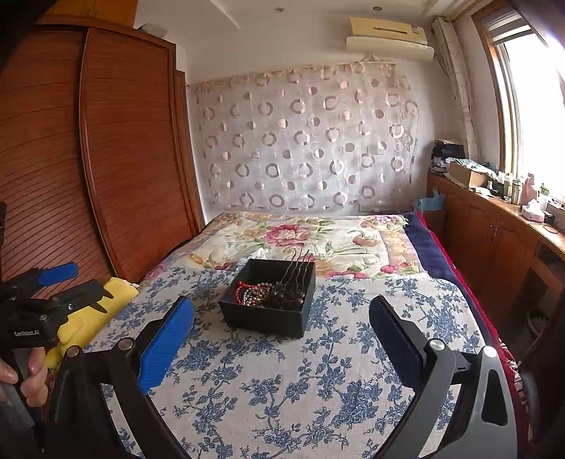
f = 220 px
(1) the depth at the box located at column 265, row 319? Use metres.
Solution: 0.291 metres
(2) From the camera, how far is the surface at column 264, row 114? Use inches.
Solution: 73.8 inches
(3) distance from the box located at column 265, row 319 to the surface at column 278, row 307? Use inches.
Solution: 2.1 inches
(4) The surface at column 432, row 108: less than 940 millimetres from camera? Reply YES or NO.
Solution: NO
